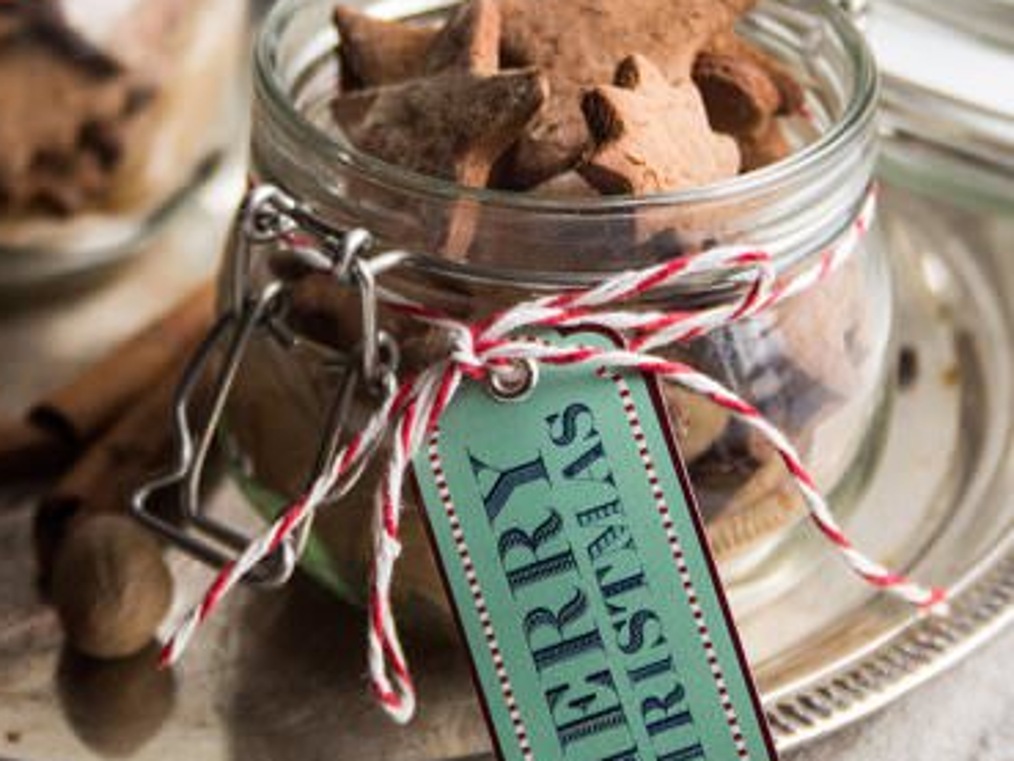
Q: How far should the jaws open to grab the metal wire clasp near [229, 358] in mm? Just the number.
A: 30
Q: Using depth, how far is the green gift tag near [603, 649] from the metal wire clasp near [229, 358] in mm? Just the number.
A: 75
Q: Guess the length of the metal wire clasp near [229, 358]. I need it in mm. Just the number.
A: 54
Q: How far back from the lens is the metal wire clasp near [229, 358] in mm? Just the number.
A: 538
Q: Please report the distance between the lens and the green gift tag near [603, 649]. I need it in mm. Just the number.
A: 506
